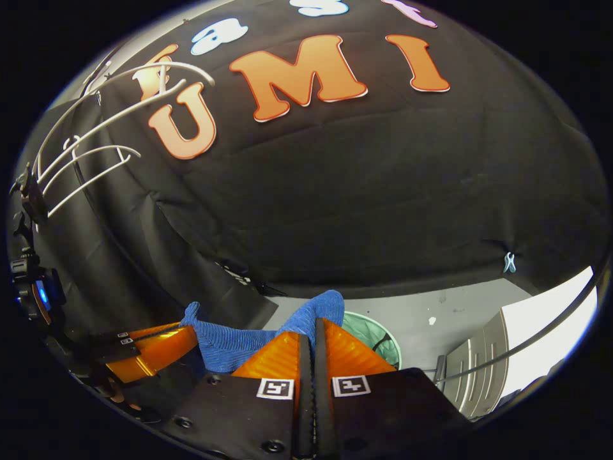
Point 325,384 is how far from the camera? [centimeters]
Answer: about 6.0 centimeters
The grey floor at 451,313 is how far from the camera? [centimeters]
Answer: about 92.0 centimeters
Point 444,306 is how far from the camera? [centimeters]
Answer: about 97.6 centimeters
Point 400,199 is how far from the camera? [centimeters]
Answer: about 71.5 centimeters
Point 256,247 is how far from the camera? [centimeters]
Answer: about 95.4 centimeters
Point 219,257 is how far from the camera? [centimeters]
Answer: about 103.7 centimeters
